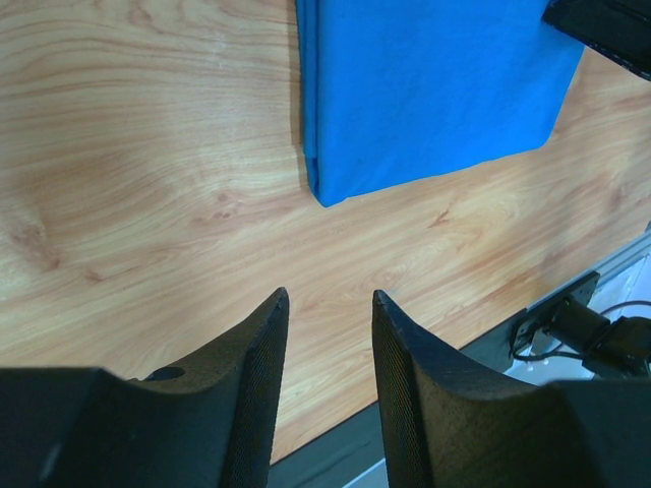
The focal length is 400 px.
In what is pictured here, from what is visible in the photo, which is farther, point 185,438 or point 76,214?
point 76,214

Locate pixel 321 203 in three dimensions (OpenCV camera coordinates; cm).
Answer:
(-0.6, -2.7, 24.5)

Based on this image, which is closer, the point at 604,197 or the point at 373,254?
the point at 373,254

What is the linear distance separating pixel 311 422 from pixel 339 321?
0.388 feet

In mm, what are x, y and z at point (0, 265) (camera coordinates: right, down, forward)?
(-152, 9, 180)

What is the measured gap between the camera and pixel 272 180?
236 mm

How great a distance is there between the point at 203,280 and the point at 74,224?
0.251 ft

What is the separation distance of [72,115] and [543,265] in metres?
0.516

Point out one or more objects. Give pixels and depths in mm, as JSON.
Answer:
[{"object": "blue shirt", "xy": [427, 92], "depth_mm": 244}]

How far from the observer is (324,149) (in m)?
0.224

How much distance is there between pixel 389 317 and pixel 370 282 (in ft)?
0.710

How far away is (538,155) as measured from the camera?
381mm

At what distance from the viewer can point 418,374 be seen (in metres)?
0.076

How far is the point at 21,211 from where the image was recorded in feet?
0.574

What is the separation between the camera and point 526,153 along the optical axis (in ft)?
1.209

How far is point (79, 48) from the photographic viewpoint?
0.525ft

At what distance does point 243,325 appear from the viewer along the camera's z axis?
10.8cm
